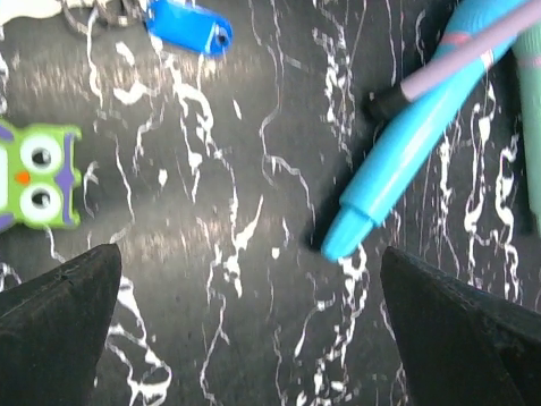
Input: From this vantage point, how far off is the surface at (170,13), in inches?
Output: 9.0 inches
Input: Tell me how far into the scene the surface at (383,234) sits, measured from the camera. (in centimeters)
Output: 33.5 centimeters
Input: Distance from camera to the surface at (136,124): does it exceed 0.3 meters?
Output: no
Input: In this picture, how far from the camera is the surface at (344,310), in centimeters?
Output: 32.8 centimeters
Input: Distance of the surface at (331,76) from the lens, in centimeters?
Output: 29.0 centimeters
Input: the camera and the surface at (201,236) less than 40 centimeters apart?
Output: yes
